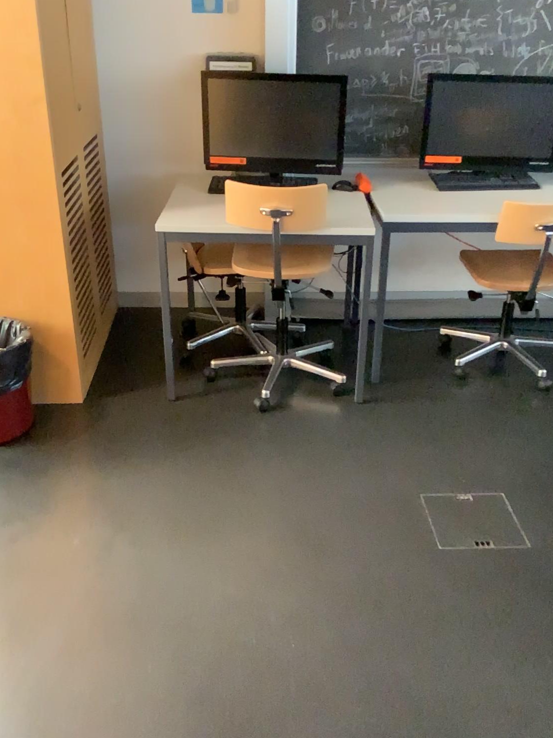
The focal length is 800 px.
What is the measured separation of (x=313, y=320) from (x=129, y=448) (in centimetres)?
137

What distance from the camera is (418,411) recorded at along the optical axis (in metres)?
3.18

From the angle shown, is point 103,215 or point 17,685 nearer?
point 17,685

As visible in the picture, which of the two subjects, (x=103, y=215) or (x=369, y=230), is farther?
(x=103, y=215)

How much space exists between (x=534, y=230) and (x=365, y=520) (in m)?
1.39

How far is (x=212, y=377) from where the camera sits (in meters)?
3.40

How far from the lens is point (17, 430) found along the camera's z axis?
290 centimetres

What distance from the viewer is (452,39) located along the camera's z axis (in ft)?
11.5

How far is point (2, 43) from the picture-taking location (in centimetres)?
261

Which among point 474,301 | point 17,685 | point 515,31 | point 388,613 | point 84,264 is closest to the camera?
point 17,685

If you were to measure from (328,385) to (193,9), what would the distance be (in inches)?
69.6

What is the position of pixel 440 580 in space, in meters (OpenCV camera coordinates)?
(0.47, 0.60, 2.26)

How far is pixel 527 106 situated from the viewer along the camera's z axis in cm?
335

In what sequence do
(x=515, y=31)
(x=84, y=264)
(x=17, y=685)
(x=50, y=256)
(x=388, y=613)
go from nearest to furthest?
(x=17, y=685) → (x=388, y=613) → (x=50, y=256) → (x=84, y=264) → (x=515, y=31)

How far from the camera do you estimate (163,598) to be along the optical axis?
2188mm

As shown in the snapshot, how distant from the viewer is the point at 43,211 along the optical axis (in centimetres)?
283

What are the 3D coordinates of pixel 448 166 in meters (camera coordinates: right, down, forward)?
(0.75, -0.88, 3.46)

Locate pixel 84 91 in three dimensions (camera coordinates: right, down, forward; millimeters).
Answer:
(-766, -1106, 3201)

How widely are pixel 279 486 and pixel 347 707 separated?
93cm

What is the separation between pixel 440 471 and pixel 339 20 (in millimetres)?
2017

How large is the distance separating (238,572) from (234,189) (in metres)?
1.41

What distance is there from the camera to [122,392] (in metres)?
3.28
